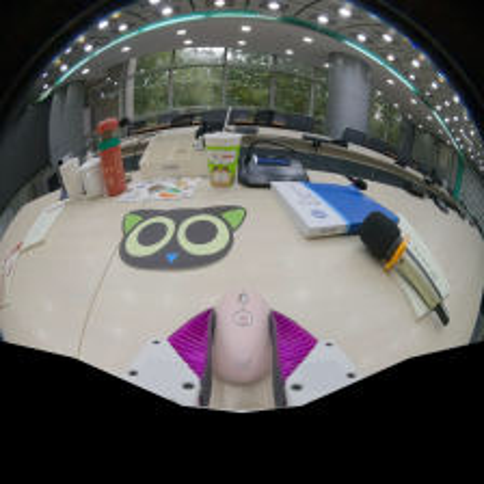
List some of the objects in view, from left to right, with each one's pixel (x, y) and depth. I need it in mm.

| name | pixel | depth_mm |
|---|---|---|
| red bottle | [109, 139] | 332 |
| colorful sticker sheet | [154, 189] | 453 |
| beige box | [163, 158] | 506 |
| black cat mouse pad | [184, 238] | 297 |
| green paper cup | [223, 148] | 371 |
| black conference microphone base | [247, 178] | 473 |
| blue and white book | [316, 210] | 343 |

